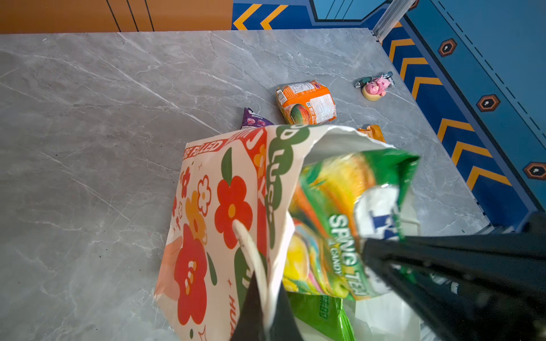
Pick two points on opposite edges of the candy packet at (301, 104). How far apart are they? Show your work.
Actual span ≈ 13.9 cm
Edges: (279, 108), (333, 99)
Span in the image = √((333 − 279)² + (108 − 99)²) = 55 px
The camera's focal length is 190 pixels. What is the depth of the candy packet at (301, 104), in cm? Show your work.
Distance = focal length × actual span / span in the image = 190 × 13.9 / 55 = 48.0 cm
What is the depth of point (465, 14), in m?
0.542
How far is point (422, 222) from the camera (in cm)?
47.5
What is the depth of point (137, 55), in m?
0.435
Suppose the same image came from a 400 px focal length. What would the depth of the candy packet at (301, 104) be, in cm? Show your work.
Distance = focal length × actual span / span in the image = 400 × 13.9 / 55 = 101.1 cm
